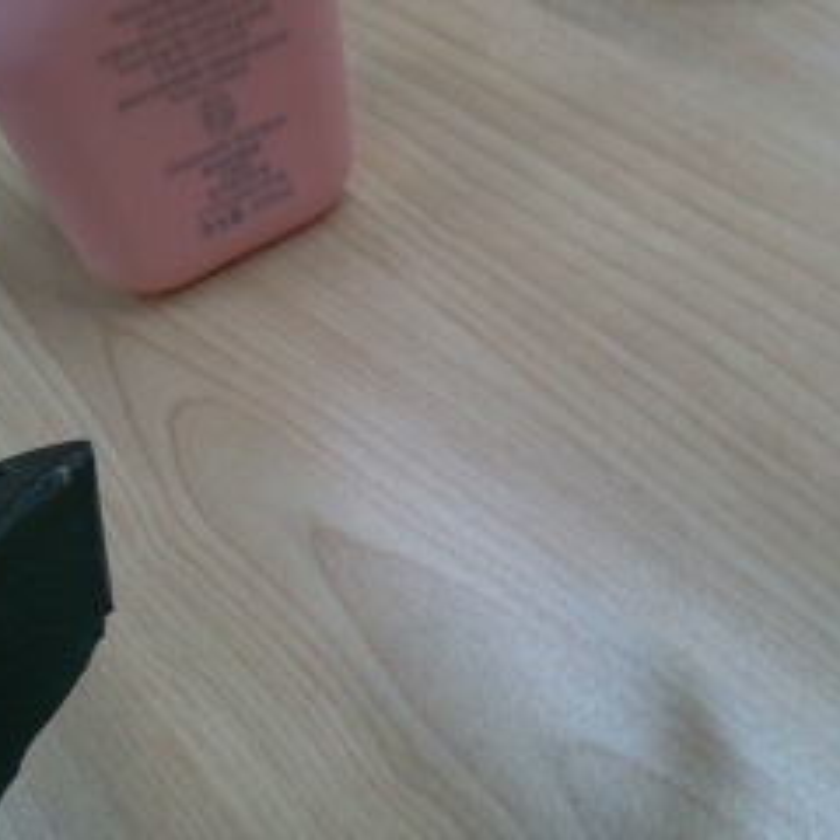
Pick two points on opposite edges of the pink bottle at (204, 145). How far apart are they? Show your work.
Real span ~ 6.7 cm
Edges: (12, 145), (348, 145)
Span in pixels = 348 - 12 = 336 px
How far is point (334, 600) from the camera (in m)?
0.14
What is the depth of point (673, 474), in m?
0.15
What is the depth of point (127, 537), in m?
0.14
